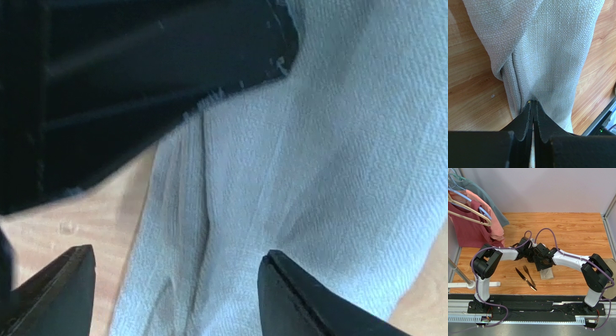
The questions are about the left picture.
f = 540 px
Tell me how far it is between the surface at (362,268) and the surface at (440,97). 51 mm
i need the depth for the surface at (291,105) 144 mm
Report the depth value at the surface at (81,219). 168 mm
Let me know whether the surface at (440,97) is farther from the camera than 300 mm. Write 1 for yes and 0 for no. 0
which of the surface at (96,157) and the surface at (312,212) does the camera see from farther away The surface at (312,212)
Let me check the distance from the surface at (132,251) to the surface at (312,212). 59 mm
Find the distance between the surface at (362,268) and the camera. 153 mm
